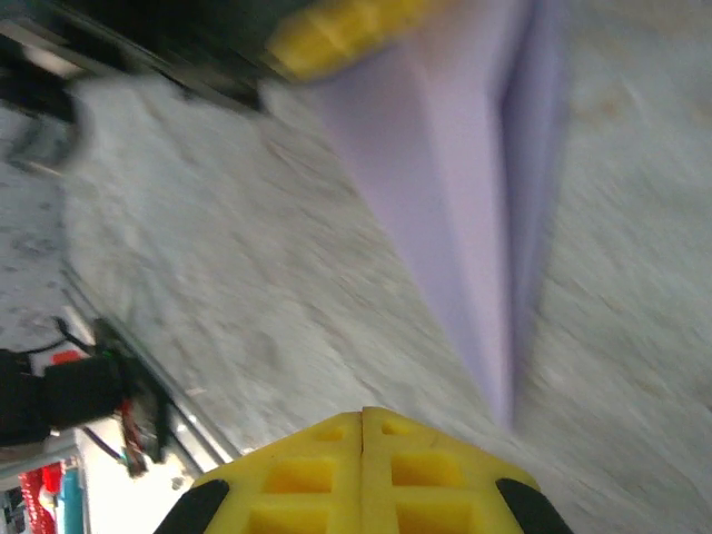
Can you tell how far the spot at (485, 312) is from the camera?
A) 20.6 cm
B) 13.0 cm
C) 51.7 cm
D) 32.7 cm
B
Along the viewing direction, how far away is the spot at (65, 41)?
A) 8.6 cm
B) 25.0 cm
C) 14.7 cm
D) 5.1 cm
A
Verify: the spot at (161, 61) has smaller depth from the camera than the spot at (495, 399).
A) No
B) Yes
B
Which has the lower depth value, the spot at (125, 112) or the spot at (522, 189)?
A) the spot at (125, 112)
B) the spot at (522, 189)
B
For this image, determine the depth of the spot at (566, 461).
A) 5.7 cm
B) 24.0 cm
C) 49.0 cm
D) 11.7 cm
D
